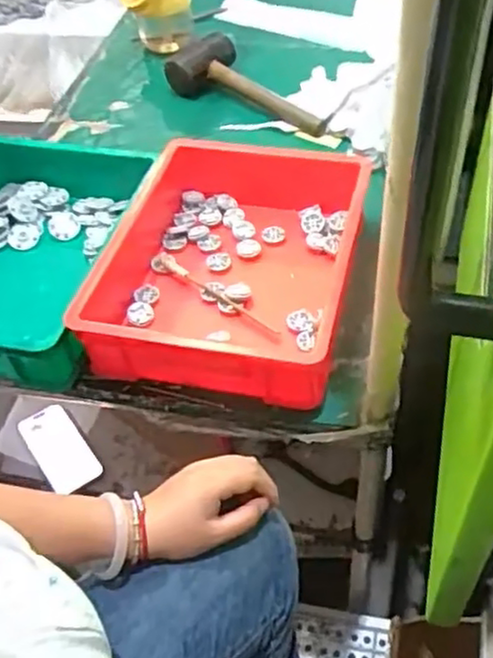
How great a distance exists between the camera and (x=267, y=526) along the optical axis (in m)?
0.613

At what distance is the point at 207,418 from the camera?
75.9cm

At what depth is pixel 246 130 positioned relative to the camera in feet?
3.639

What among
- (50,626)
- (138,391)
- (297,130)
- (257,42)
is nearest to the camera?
(50,626)

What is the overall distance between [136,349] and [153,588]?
0.236m

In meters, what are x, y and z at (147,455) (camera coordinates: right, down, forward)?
(-0.150, 0.190, 1.053)

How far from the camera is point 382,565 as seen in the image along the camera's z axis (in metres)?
1.442

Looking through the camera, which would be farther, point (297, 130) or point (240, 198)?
point (297, 130)

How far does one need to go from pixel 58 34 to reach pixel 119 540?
4.827ft

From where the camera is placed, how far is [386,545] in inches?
57.10

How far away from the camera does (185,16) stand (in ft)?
4.543

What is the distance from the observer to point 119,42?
140.7cm

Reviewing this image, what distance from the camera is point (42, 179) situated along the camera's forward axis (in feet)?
3.331

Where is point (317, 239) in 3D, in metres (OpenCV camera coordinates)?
(0.091, -0.114, 0.885)

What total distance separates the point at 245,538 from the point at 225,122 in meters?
0.743

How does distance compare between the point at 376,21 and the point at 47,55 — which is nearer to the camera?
the point at 376,21

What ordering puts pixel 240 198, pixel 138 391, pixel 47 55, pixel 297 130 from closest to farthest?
1. pixel 138 391
2. pixel 240 198
3. pixel 297 130
4. pixel 47 55

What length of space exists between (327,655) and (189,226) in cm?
64.7

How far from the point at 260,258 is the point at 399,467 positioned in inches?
28.90

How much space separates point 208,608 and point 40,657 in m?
0.301

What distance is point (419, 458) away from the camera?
55.56 inches

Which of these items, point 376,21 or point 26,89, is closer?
point 376,21

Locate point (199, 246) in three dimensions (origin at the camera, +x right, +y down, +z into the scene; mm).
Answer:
(-61, -108, 907)
